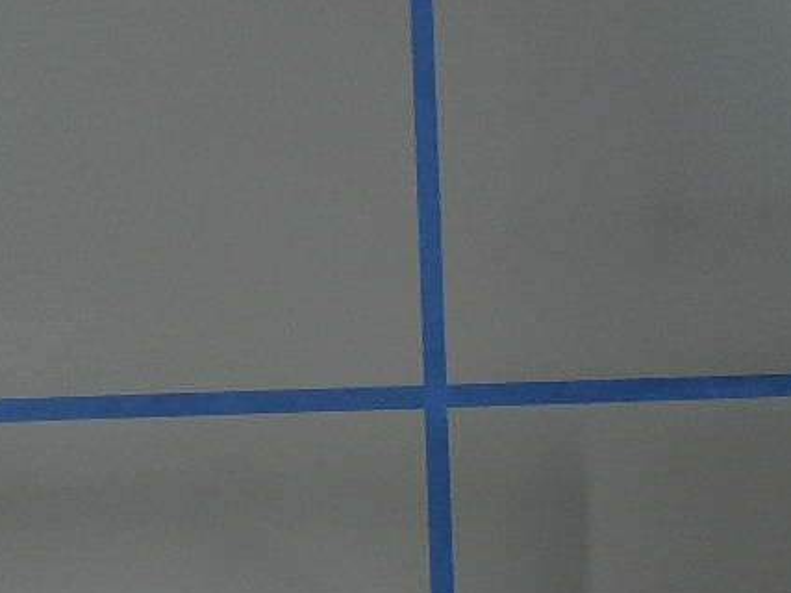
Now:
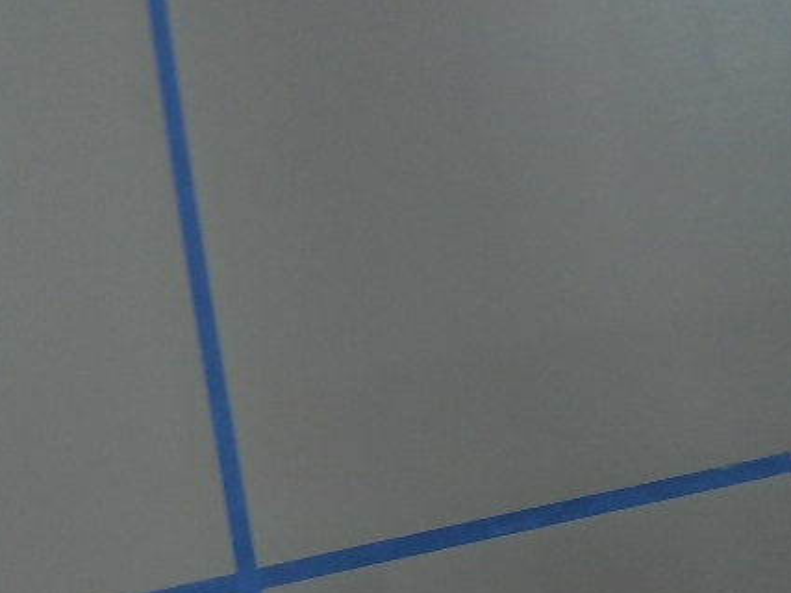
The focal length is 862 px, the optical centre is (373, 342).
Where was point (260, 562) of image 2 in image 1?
[450, 378]
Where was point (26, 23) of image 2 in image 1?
out of view
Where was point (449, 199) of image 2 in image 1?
[726, 18]
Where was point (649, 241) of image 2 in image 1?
out of view
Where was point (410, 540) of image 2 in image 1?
[617, 384]
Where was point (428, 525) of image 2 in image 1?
[640, 372]
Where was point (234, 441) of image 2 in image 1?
[443, 245]
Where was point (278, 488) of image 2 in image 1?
[484, 304]
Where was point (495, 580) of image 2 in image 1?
[701, 443]
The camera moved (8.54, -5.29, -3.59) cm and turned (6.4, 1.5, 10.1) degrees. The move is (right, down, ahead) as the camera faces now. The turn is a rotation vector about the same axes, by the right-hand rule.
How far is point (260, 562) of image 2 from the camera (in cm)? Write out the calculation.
In image 1: (450, 378)
Lens distortion: small
Without the rotation = (450, 378) rotated by (-6.4, -1.5, -10.1) degrees = (442, 462)
Parallax in x = 442 - 260 = 182 px
Pixels from centre = 442 - 373 = 69 px
Depth = (focal length * move right - pixels from centre * move ahead) / parallax = (862 * 8.54 - 69 * (-3.59)) / 182 = (7361.48 - (-247.71)) / 182 = 7609.19 / 182 = 41.8 cm
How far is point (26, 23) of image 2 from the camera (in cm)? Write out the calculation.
In image 1: out of view, so can't triangulate
Depth: about 45.6 cm
